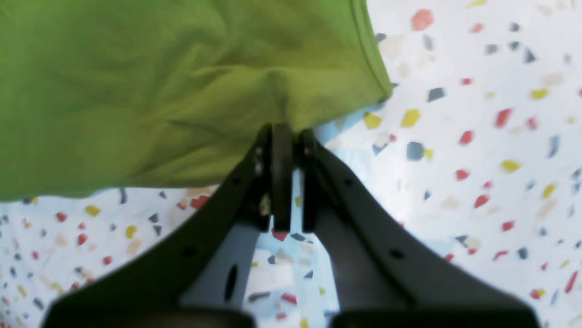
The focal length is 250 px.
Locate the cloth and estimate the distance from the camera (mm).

(158, 91), 150mm

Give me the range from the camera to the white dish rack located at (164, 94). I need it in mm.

No white dish rack in view, so I can't say.

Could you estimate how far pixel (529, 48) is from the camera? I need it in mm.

The distance from the camera to pixel (529, 48) is 151mm.

